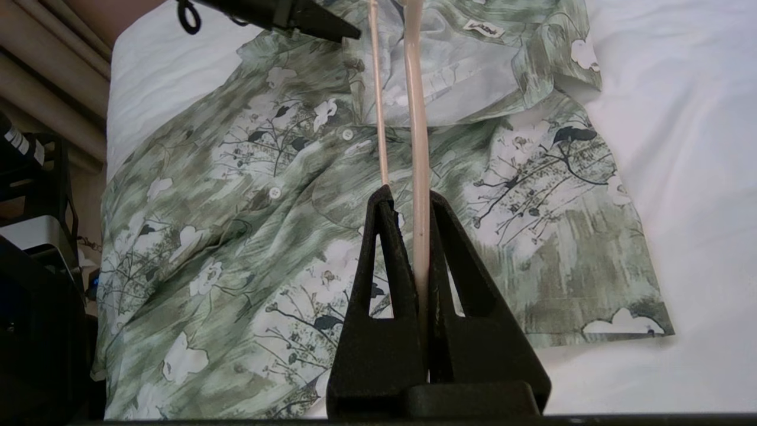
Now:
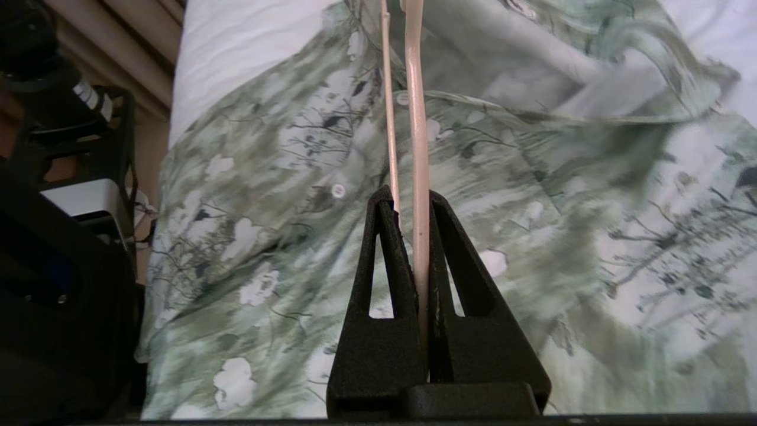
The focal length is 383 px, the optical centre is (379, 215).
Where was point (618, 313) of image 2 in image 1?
[482, 238]
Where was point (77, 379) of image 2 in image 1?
[34, 395]
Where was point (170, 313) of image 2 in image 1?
[125, 316]
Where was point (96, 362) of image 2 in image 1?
[52, 379]
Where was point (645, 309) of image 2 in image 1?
[500, 232]
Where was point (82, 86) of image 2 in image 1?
[13, 133]
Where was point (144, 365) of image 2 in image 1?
[101, 381]
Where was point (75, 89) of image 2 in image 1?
[7, 135]
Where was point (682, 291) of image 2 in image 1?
[521, 214]
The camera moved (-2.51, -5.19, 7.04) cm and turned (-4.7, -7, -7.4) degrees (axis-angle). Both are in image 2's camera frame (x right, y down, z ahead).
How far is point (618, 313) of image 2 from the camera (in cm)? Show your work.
In image 1: (482, 238)
Lens distortion: small
With the camera's turn undone = (482, 238) rotated by (4.7, 7, 7.4) degrees = (532, 224)
Shift in y = 224 − 313 = -89 px
Pixels from centre = 224 − 215 = 9 px
Depth = (focal length × move down − pixels from centre × move ahead) ÷ shift = (383 × (-5.19) − 9 × 7.04) ÷ (-89) = (-1987.77 − 63.36) ÷ (-89) = -2051.13 ÷ (-89) = 23.0 cm
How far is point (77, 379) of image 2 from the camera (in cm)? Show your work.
In image 1: (34, 395)
Lens distortion: small
With the camera's turn undone = (34, 395) rotated by (4.7, 7, 7.4) degrees = (103, 306)
Shift in y = 306 − 379 = -73 px
Pixels from centre = 306 − 215 = 91 px
Depth = (focal length × move down − pixels from centre × move ahead) ÷ shift = (383 × (-5.19) − 91 × 7.04) ÷ (-73) = (-1987.77 − 640.64) ÷ (-73) = -2628.41 ÷ (-73) = 36.0 cm
